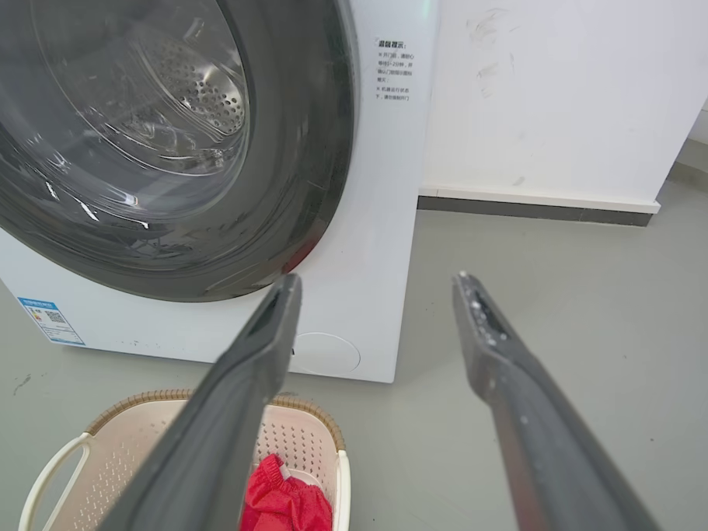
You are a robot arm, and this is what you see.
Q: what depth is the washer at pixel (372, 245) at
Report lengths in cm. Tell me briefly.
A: Approximately 45.7 cm.
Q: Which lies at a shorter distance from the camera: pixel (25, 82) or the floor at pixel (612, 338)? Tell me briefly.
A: Pixel (25, 82), it seems.
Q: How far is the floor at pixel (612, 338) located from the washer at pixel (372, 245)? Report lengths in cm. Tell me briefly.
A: I'd say 60.4 cm.
